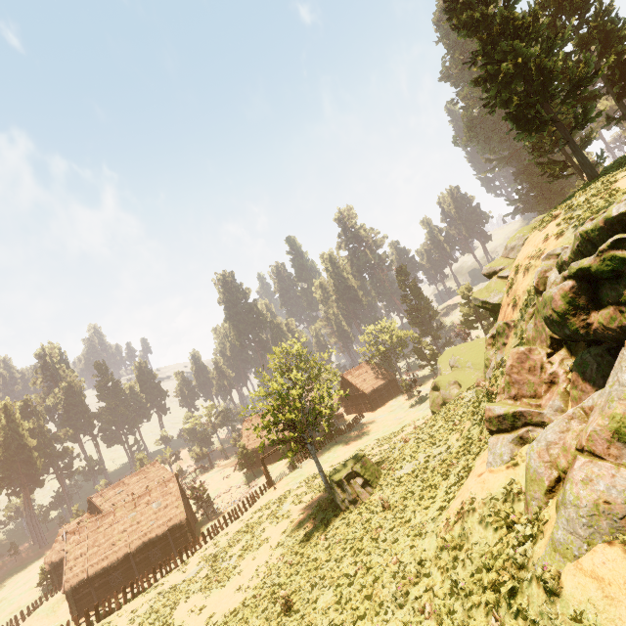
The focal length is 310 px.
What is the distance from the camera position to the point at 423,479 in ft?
56.5

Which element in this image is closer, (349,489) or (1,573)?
(349,489)

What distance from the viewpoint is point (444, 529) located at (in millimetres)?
11438

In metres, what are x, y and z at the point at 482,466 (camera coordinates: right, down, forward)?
(6.47, 5.84, 11.94)

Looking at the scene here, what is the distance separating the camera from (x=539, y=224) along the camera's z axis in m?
17.3

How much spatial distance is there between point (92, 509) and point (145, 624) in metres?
39.7

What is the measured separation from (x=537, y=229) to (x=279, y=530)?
28073 millimetres

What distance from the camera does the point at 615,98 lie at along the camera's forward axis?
21.1 meters

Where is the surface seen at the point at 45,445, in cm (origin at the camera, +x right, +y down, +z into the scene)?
(-6186, 3065, 7238)

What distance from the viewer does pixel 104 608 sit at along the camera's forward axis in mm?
24250

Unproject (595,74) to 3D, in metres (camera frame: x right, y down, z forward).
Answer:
(14.00, -11.82, 15.53)

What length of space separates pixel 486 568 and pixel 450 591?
152 centimetres

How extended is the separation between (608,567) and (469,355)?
26.1 metres

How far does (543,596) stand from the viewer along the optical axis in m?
6.08

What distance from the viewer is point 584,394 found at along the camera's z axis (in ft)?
30.5

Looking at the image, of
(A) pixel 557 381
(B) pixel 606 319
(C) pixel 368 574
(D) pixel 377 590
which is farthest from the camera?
(C) pixel 368 574

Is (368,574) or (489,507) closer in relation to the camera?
(489,507)

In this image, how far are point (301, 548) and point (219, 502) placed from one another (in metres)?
35.4

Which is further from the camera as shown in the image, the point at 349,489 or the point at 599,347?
the point at 349,489

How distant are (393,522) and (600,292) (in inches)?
534

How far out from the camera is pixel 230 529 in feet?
104

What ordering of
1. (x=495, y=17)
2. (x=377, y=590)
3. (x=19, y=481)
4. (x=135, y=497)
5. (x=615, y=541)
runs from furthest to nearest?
(x=19, y=481), (x=135, y=497), (x=495, y=17), (x=377, y=590), (x=615, y=541)

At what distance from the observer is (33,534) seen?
6519 centimetres
